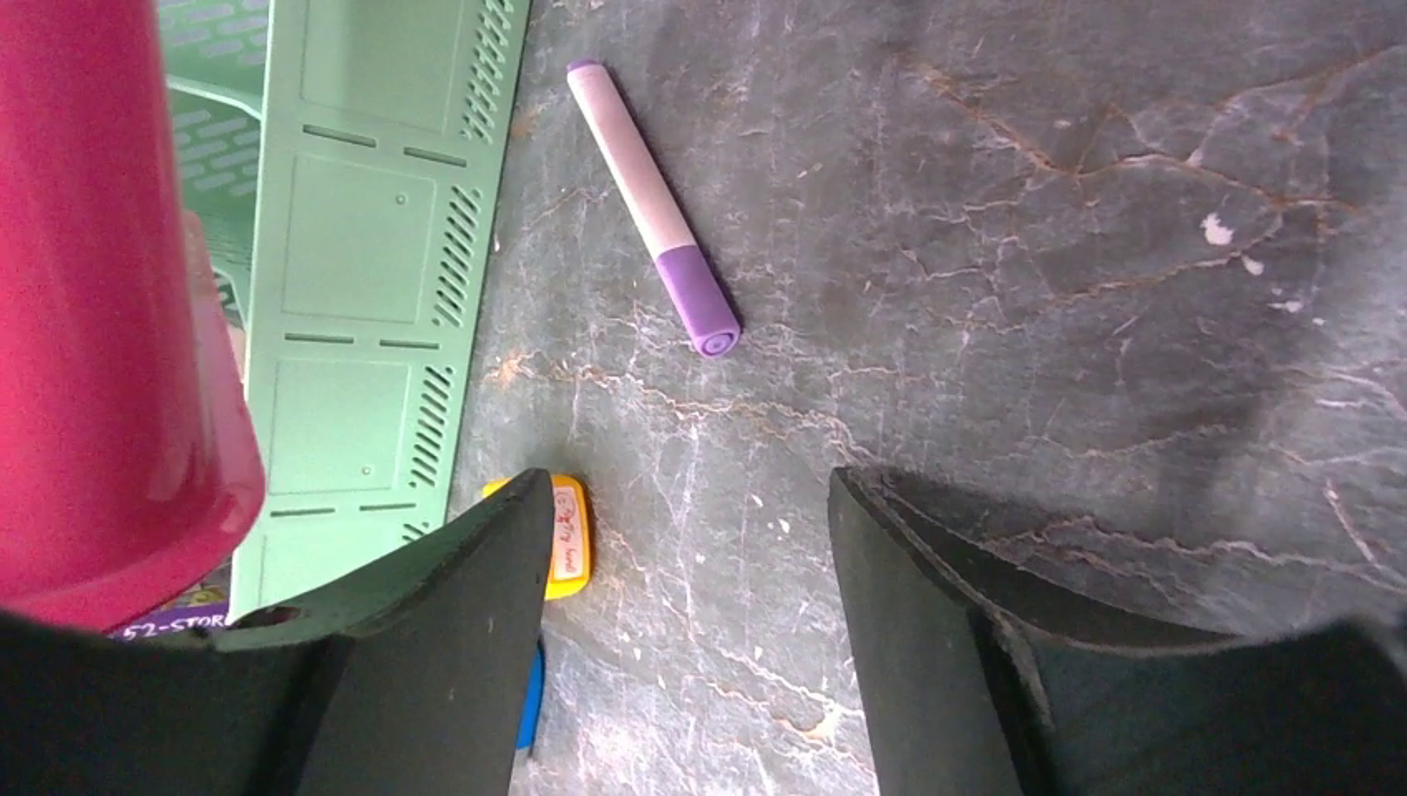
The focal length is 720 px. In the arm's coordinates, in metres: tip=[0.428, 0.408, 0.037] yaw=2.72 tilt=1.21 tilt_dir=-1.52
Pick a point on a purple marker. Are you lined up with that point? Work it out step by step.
Purple marker: at (710, 322)
Going straight down, the gripper lands at: (787, 479)
Gap right in the image ≈ -0.017 m
Gap up in the image ≈ 0.038 m
Image right, in the arm's axes = (cos(yaw), sin(yaw)) = (cos(2.72), sin(2.72)) = (-0.912, 0.409)
Image up, in the arm's axes = (-sin(yaw), cos(yaw)) = (-0.409, -0.912)
Move = gap right × image right + gap up × image up = -0.017 × (-0.912, 0.409) + 0.038 × (-0.409, -0.912) = (0.000, -0.042) m
Target = tip + move = (0.428, 0.408) + (0.000, -0.042) = (0.428, 0.366) m
Length of the move = √(0.000² + (-0.042)²) = 0.042 m
Lined up (within 0.02 m)? 0.042 ≥ 0.02, so no
